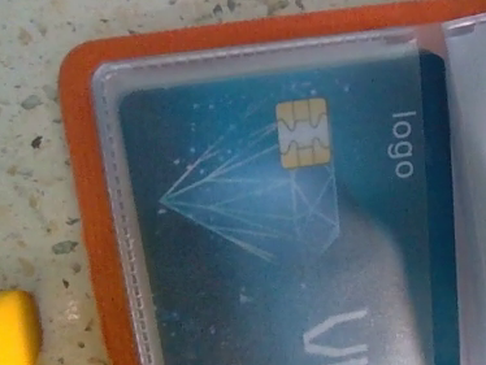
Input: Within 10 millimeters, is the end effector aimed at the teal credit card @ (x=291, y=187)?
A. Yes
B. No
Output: B
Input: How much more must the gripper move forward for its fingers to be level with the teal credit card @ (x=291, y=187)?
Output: 0.6 centimeters
